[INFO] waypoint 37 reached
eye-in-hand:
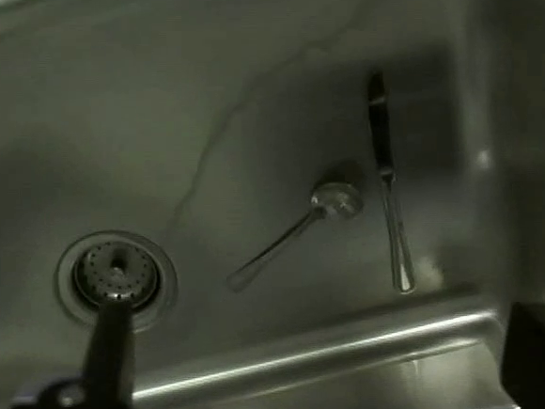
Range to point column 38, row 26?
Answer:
50.7 cm
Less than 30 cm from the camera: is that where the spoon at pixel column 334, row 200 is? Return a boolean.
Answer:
False
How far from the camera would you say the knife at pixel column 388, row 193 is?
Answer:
60.9 cm
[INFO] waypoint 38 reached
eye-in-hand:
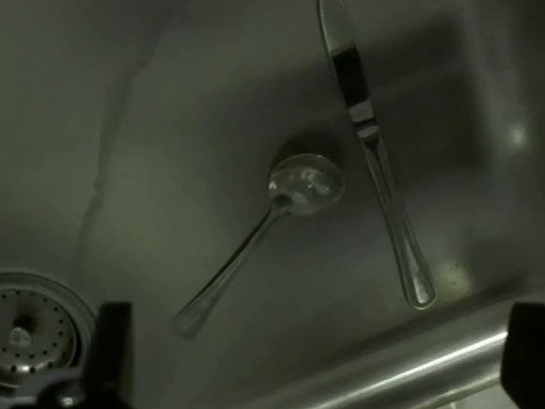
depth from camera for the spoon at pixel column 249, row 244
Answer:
42.3 cm
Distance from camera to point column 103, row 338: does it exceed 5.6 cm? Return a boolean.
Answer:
True
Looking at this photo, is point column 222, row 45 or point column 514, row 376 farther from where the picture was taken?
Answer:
Point column 222, row 45
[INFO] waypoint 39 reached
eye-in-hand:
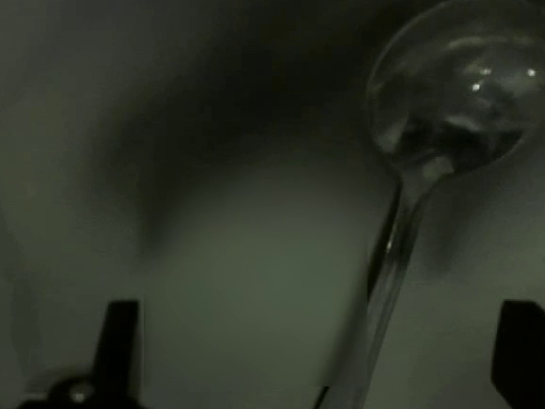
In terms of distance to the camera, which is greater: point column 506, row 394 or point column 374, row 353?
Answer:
Point column 374, row 353
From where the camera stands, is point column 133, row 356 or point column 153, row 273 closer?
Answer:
Point column 133, row 356
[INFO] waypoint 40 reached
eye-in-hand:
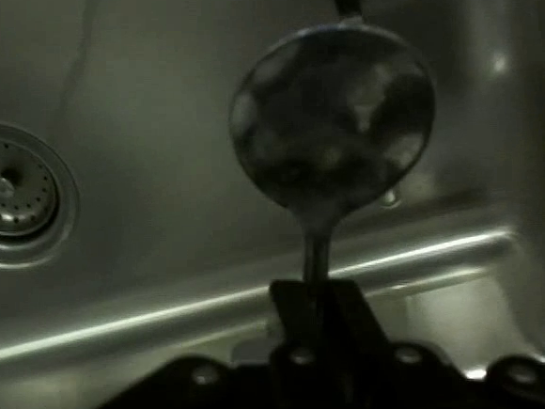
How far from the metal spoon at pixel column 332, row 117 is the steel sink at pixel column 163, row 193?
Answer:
32.1 cm
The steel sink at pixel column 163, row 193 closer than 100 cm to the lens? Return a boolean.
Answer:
True
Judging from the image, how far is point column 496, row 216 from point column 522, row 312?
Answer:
6.3 cm
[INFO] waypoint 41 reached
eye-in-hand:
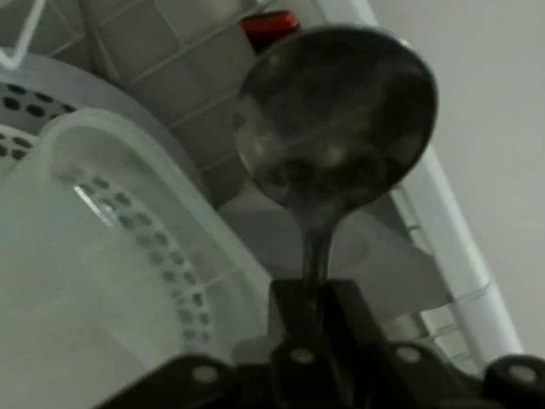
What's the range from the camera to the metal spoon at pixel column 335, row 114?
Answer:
16.5 cm
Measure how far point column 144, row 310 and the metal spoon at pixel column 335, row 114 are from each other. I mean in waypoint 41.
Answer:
19.3 cm
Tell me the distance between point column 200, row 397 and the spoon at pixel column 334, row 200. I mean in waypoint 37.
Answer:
23.4 cm
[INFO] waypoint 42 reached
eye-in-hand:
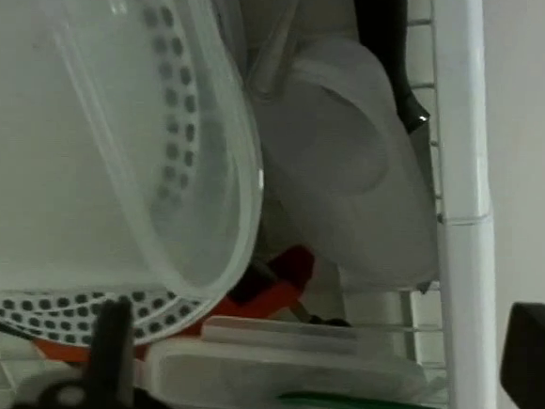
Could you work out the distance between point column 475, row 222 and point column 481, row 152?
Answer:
2.9 cm
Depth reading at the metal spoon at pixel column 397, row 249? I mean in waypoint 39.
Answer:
18.2 cm
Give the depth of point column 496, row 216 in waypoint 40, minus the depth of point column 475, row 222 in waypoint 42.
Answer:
17.0 cm
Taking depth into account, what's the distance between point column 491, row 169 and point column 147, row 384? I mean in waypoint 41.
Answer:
35.6 cm
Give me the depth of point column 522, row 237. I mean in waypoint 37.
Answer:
59.3 cm
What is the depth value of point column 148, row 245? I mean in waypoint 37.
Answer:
61.1 cm
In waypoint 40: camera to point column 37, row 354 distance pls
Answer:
50.8 cm
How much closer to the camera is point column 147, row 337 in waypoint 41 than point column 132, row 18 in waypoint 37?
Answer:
17.9 cm
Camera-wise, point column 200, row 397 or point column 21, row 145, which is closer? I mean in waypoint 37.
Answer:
Point column 21, row 145
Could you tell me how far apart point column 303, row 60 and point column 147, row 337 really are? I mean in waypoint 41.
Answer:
21.0 cm
